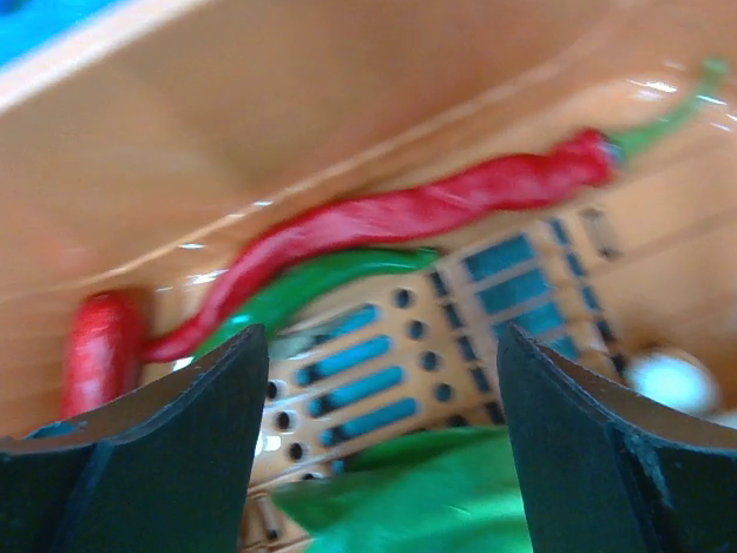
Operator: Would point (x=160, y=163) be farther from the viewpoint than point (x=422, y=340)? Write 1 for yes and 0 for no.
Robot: 0
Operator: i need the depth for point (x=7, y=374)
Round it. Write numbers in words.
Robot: Nine inches.
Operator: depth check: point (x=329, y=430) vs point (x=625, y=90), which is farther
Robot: Point (x=329, y=430).
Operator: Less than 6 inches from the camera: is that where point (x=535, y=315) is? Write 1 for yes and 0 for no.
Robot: 0
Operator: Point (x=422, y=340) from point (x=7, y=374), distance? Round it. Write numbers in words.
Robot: Seven inches.
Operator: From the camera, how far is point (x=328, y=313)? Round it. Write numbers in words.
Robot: Ten inches.
